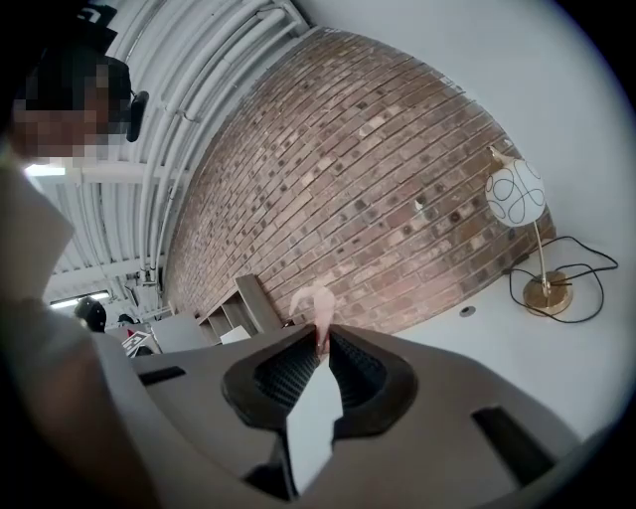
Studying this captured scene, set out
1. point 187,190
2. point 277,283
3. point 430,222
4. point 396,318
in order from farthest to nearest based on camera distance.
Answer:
1. point 187,190
2. point 277,283
3. point 396,318
4. point 430,222

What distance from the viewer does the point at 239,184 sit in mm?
801

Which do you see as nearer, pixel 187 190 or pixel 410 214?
pixel 410 214

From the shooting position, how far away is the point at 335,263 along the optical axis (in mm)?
609

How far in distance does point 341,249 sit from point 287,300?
398 mm

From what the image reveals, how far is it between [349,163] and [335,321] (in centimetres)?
67.3

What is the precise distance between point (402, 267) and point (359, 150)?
0.474m

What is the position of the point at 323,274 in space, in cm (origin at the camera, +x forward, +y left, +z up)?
(64.0, -1.5, -8.7)

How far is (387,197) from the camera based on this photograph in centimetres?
49.0

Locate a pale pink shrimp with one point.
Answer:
(316, 303)

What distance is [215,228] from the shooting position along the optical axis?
978 millimetres

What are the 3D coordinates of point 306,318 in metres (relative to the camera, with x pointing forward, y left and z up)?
(0.718, 0.068, -0.322)

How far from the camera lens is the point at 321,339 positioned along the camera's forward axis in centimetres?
10.5

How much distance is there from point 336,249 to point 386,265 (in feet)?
0.665

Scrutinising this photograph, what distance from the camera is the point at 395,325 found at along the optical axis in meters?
0.535

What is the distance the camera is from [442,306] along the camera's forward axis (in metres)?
0.449

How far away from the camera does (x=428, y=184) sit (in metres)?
0.421

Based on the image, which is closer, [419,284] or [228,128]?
[419,284]
